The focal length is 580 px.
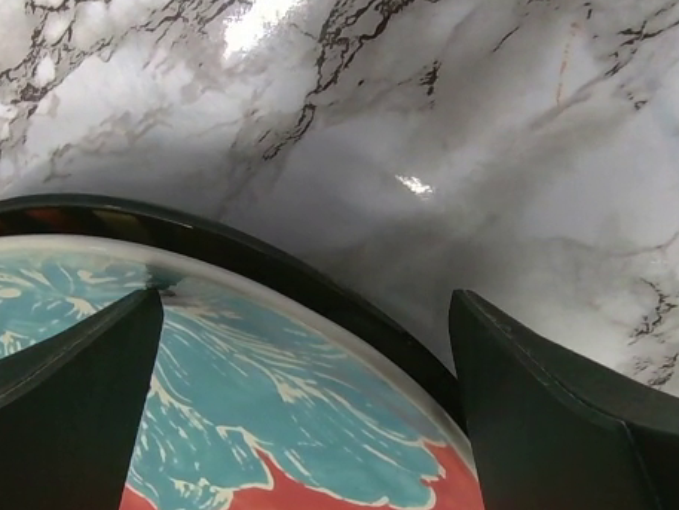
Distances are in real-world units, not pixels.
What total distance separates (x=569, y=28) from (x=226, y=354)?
0.118 m

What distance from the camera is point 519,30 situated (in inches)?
4.70

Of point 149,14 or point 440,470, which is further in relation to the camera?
point 440,470

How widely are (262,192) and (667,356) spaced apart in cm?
11.7

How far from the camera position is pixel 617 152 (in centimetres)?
12.9

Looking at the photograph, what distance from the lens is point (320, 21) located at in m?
0.128

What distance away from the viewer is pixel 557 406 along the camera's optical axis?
0.274 feet

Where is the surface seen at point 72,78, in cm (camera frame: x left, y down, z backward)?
(7.3, -4.8, -15.4)

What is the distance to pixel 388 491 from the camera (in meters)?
0.181

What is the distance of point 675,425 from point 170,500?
20.8cm

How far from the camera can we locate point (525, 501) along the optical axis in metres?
0.099

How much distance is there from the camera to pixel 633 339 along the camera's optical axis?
0.512 feet

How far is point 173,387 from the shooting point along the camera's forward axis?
185 millimetres

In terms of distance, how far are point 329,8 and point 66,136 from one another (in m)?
0.089

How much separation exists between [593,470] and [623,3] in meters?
0.088

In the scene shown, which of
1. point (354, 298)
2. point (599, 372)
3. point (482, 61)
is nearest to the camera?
point (599, 372)

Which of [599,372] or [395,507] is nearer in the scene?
[599,372]

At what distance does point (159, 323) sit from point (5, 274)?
47mm

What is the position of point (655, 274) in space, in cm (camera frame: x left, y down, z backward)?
(-7.7, 0.5, -14.3)

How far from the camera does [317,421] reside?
173 mm

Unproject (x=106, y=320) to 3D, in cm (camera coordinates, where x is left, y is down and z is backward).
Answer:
(4.9, 1.4, -12.0)

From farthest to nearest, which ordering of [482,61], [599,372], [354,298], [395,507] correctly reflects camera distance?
[395,507] → [354,298] → [482,61] → [599,372]

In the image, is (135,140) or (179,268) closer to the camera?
(179,268)
